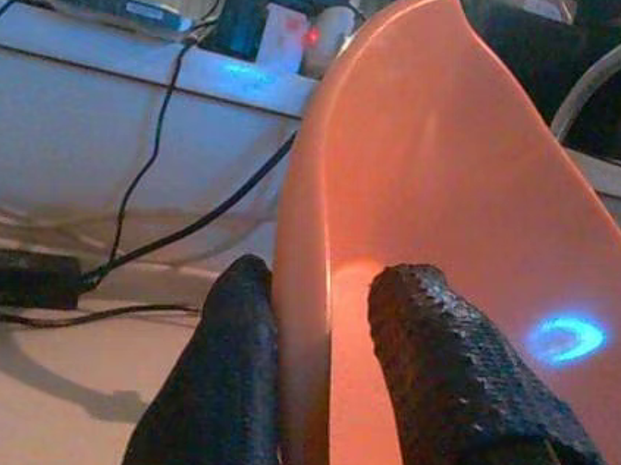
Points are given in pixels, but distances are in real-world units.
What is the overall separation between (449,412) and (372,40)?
87 mm

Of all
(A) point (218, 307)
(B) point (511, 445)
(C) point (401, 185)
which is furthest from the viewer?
(C) point (401, 185)

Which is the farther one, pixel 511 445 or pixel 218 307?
pixel 218 307

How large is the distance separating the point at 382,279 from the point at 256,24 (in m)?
0.530

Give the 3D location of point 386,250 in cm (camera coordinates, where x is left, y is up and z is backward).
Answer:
(-2.4, -0.6, -18.7)

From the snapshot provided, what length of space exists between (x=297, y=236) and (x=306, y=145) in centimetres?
1.8

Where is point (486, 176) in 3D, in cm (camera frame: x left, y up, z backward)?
(-5.9, 1.9, -20.1)

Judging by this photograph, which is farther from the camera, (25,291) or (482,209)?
(25,291)

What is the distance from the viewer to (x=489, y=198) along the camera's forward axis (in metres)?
0.205

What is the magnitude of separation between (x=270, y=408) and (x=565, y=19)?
780 millimetres

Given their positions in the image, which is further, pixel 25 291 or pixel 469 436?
pixel 25 291

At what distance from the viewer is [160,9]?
0.448 metres

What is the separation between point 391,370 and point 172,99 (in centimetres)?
47.1

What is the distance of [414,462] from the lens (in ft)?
0.234

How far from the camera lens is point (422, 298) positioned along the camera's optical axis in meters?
0.084

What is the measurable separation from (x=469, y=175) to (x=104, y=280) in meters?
0.409

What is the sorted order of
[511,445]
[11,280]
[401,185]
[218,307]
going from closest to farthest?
[511,445], [218,307], [401,185], [11,280]

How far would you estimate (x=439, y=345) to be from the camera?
0.074m

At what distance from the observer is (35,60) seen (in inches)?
18.80

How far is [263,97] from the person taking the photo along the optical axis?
0.524 metres

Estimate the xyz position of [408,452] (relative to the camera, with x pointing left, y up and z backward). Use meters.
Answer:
(-0.012, -0.027, -0.073)

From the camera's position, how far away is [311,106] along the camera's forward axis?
0.106m

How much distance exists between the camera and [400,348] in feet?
0.265
